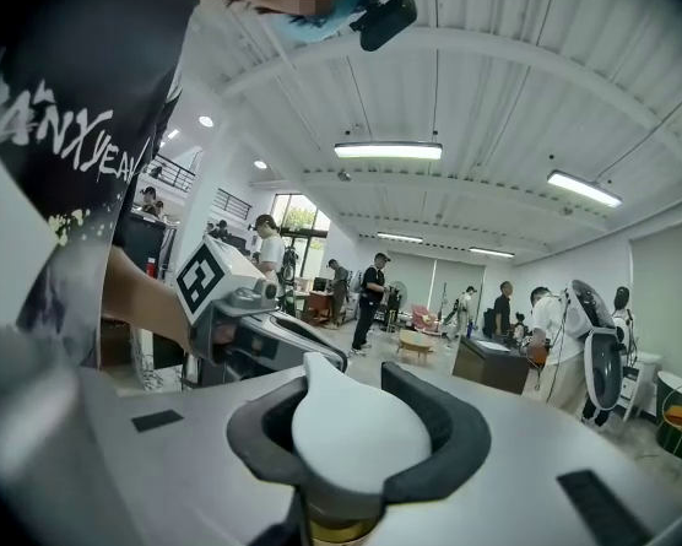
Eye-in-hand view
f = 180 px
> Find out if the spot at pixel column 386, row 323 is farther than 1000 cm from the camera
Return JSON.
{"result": false}
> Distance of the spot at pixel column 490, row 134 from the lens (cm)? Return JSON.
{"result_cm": 128.6}
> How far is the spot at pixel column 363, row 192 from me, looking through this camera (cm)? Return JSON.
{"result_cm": 340.2}
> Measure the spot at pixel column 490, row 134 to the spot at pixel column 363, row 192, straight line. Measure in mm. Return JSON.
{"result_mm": 2376}
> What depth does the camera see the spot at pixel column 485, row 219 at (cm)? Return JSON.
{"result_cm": 302.2}
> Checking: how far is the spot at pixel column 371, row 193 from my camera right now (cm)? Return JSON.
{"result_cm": 339.0}
